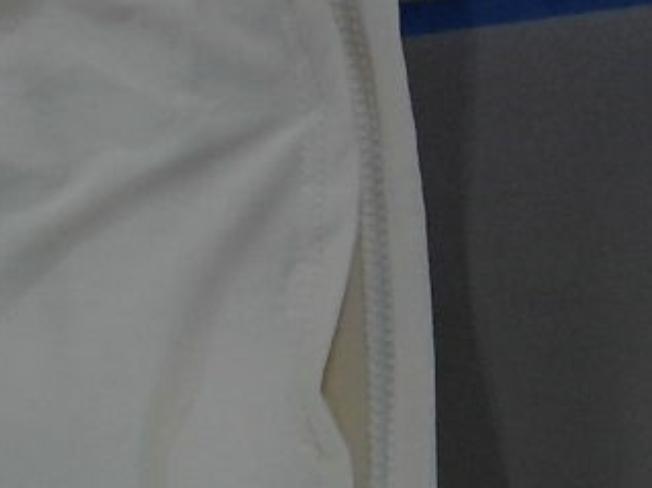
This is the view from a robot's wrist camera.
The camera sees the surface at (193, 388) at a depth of 279 millimeters.
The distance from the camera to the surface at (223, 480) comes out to 278 millimeters.
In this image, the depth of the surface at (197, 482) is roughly 278 millimeters.
